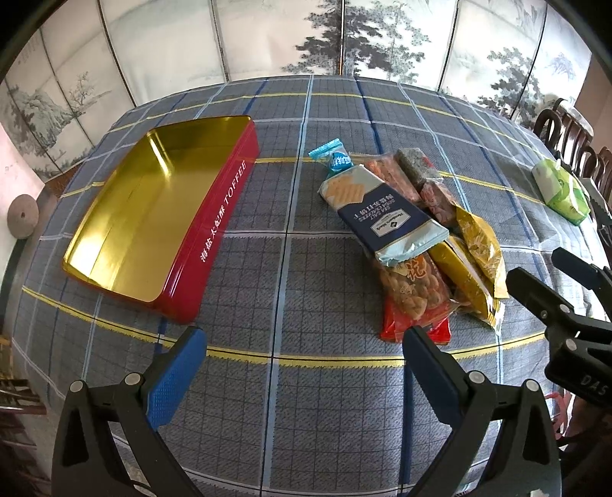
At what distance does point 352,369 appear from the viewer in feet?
0.516

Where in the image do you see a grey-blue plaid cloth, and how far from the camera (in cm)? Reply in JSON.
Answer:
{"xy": [306, 382], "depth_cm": 15.5}

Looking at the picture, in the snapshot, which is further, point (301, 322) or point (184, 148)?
point (184, 148)

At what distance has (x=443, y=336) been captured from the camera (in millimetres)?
159

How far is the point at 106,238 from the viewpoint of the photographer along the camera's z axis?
0.731 feet

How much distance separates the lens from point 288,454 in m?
0.127

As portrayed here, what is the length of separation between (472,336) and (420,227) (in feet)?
0.369

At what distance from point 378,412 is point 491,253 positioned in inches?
6.42

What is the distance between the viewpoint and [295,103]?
347mm

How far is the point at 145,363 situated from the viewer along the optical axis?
15.9cm

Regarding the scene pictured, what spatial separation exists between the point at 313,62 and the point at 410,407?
107.1 centimetres

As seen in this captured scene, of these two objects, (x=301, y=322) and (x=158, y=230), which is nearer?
(x=301, y=322)

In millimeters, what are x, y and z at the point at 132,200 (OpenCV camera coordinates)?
(-236, -82, 252)

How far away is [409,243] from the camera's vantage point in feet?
0.501

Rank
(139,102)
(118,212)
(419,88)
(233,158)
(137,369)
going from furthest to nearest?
(139,102), (419,88), (118,212), (233,158), (137,369)

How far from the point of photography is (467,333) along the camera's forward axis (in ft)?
0.538

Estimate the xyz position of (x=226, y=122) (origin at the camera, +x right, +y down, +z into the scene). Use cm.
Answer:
(-9.9, -17.2, 24.8)

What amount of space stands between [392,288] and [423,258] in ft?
0.108
